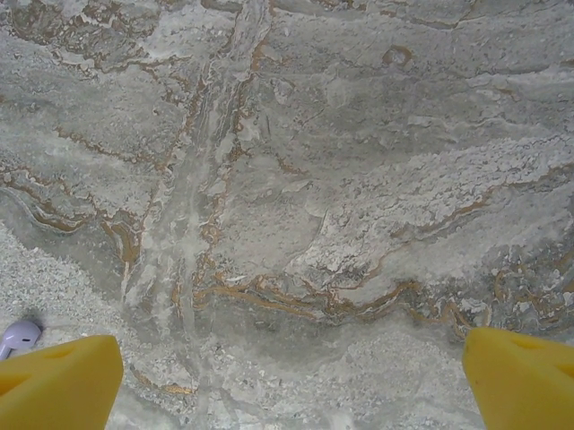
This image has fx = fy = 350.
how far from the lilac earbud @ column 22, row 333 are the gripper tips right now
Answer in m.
0.182 m
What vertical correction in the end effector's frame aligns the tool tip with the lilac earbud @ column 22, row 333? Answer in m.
0.071 m down
